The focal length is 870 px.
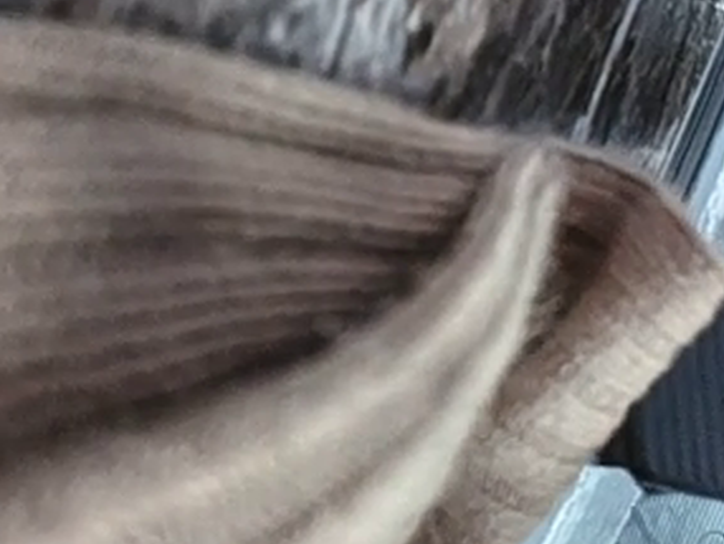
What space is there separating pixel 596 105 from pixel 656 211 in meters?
0.03

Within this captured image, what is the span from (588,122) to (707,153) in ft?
0.42

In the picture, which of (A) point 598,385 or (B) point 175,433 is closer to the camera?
(B) point 175,433

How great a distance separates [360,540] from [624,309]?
3.5 centimetres

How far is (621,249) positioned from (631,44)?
0.05m

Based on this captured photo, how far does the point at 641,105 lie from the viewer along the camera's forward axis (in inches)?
5.34

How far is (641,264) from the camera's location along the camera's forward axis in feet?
0.27

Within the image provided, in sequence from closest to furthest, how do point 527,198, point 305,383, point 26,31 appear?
point 26,31
point 305,383
point 527,198

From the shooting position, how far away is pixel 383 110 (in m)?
0.06

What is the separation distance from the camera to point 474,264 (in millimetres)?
70

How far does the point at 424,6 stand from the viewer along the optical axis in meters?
0.06

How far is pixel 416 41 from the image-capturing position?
6.3 centimetres

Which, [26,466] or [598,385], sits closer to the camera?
[26,466]

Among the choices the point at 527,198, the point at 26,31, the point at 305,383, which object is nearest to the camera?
the point at 26,31

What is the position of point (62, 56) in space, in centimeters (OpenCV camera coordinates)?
(-1.3, -0.9, 3.6)

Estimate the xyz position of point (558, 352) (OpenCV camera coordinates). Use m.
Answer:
(0.018, 0.008, 0.081)

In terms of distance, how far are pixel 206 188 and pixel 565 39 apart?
58 mm

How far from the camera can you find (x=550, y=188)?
8.0cm

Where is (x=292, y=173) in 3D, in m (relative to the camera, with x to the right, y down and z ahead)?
(-0.004, -0.006, 0.053)

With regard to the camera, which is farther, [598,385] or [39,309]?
[598,385]

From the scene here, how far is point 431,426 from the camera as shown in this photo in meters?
0.07

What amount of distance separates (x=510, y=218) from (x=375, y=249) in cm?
1.8

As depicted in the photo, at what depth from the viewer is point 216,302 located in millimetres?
49
